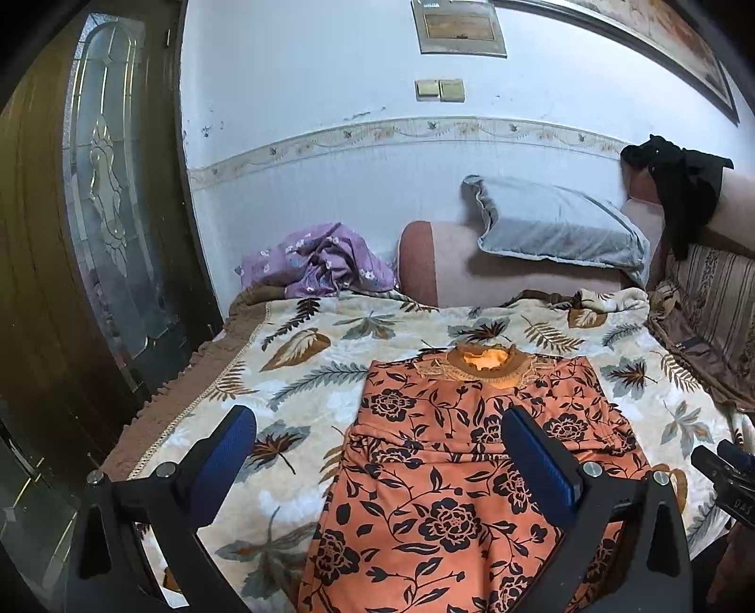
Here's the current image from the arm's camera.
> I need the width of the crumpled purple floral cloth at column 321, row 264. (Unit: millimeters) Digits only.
200
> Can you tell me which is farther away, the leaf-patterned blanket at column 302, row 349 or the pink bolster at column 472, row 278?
pink bolster
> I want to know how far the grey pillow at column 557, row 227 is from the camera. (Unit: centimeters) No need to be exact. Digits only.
62
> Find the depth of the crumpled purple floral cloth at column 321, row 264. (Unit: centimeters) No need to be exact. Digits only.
77
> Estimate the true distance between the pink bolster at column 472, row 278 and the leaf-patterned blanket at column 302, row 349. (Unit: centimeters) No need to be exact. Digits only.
48
